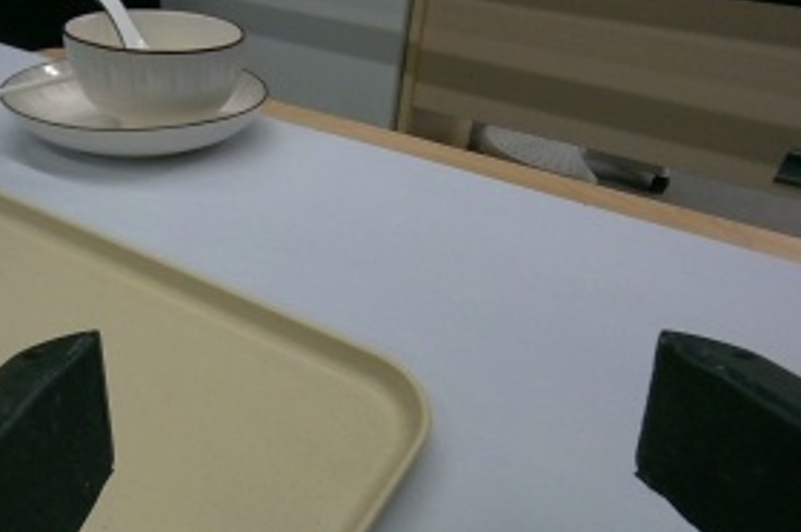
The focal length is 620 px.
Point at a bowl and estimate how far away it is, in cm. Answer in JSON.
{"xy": [167, 84], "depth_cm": 36.9}
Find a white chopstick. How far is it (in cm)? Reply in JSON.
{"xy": [55, 78], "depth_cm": 44.4}
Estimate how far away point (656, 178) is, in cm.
184.2
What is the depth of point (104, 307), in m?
0.267
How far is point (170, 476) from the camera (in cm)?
19.9
